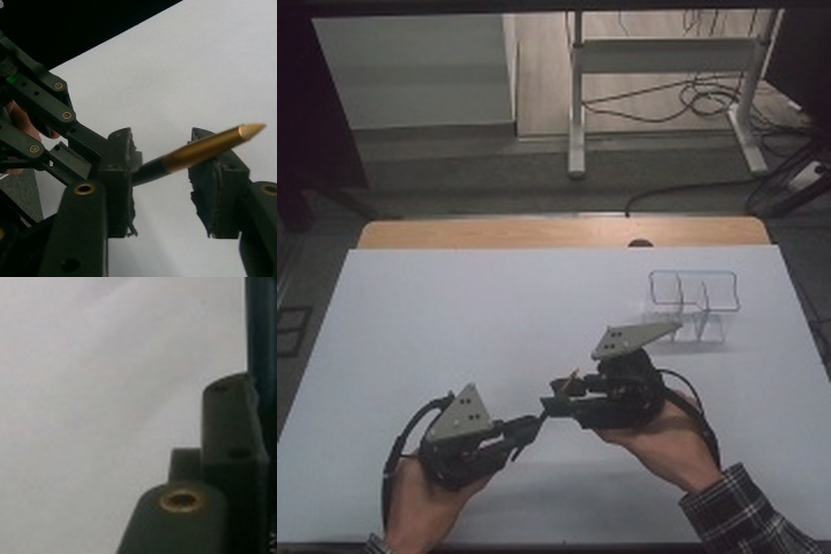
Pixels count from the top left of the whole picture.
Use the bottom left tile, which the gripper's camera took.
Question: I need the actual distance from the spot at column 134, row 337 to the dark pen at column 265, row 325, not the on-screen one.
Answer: My estimate is 198 millimetres.

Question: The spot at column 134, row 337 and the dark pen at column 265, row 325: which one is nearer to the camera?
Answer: The dark pen at column 265, row 325 is closer.

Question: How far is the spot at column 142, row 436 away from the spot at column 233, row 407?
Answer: Estimated: 148 millimetres.

